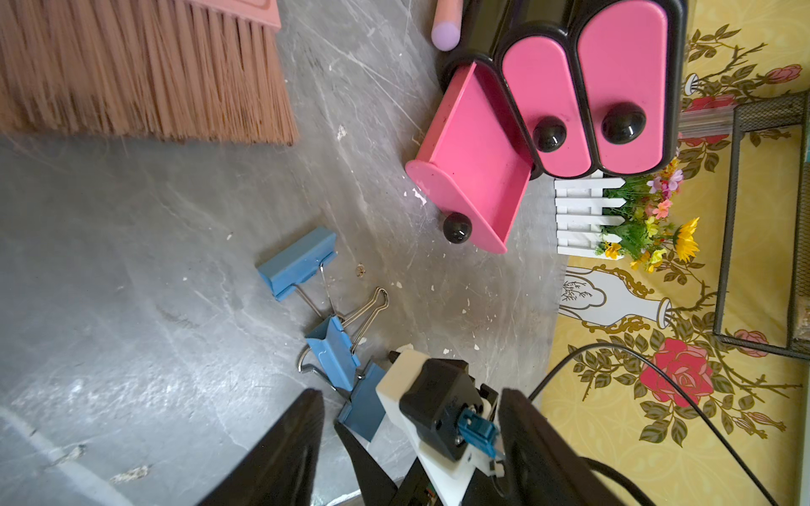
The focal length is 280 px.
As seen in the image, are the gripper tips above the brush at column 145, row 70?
no
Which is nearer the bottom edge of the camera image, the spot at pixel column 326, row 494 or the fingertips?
the spot at pixel column 326, row 494
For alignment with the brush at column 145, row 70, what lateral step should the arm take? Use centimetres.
left 11.9 centimetres
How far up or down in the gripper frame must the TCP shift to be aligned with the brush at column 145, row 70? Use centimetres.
up 9.7 centimetres
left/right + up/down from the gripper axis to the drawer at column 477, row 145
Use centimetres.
right 8.3 centimetres, then up 3.7 centimetres
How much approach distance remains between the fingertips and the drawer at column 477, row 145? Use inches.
11.2 inches
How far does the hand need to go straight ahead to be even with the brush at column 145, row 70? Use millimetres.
85 millimetres
